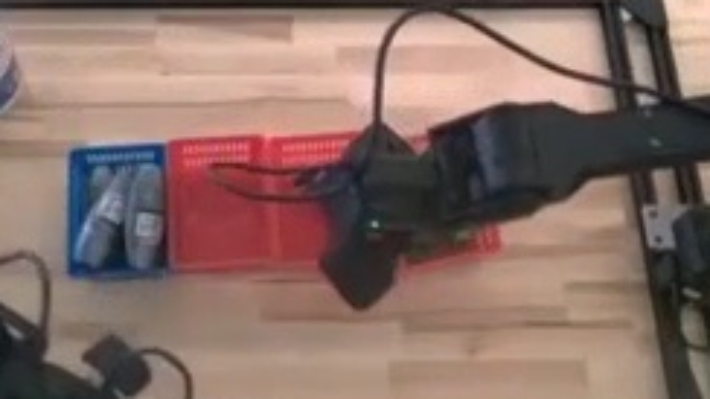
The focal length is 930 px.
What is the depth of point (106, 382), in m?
0.882
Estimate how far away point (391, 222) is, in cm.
69.3
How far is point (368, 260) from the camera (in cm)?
78.6
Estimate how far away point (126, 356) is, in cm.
88.4
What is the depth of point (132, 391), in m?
0.875
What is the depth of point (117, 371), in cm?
87.6
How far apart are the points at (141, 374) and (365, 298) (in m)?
0.239
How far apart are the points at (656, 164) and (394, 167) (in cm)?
18.2
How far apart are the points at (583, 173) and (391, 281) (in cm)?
21.2
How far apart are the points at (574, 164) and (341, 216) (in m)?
0.175
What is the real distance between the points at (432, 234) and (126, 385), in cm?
32.6
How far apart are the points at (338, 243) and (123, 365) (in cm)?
24.9
